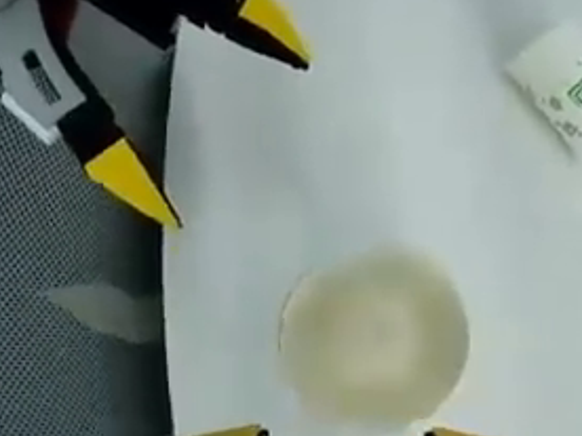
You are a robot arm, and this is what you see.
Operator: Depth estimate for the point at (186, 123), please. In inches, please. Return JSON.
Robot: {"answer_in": 12.4}
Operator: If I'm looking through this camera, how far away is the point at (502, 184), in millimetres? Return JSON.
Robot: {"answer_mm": 277}
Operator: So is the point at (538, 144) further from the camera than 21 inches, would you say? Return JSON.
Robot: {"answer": false}
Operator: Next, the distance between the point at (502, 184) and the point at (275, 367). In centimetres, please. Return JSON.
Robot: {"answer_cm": 19.5}
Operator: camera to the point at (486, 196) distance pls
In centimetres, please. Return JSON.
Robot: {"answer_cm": 27.6}
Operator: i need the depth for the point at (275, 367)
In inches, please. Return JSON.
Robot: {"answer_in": 10.6}
